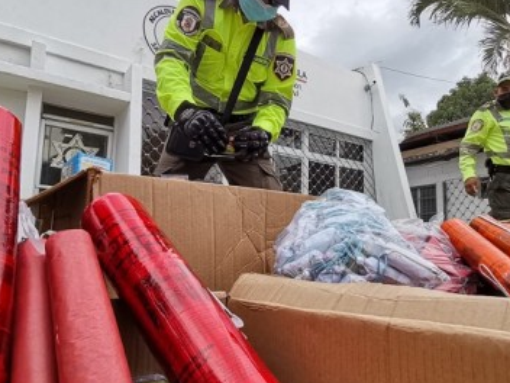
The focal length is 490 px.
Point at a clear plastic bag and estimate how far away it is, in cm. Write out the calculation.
Pixel: (349, 245)
Opposite edges: (284, 229), (448, 276)
Size in pixels = sqrt((448 - 284)^2 + (276 - 229)^2) = 171 px
True size ≈ 35.3 cm
Depth = focal length * true size / size in pixels = 490 * 35.3 / 171 = 101.2 cm
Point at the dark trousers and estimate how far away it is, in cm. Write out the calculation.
Pixel: (228, 167)
Opposite edges: (158, 164), (277, 176)
Size in pixels = sqrt((277 - 158)^2 + (176 - 164)^2) = 120 px
True size ≈ 40.2 cm
Depth = focal length * true size / size in pixels = 490 * 40.2 / 120 = 164.2 cm
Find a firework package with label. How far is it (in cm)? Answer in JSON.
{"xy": [187, 330], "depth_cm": 70.3}
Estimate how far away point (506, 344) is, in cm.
60.8
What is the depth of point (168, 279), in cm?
75.0
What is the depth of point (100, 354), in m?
0.619
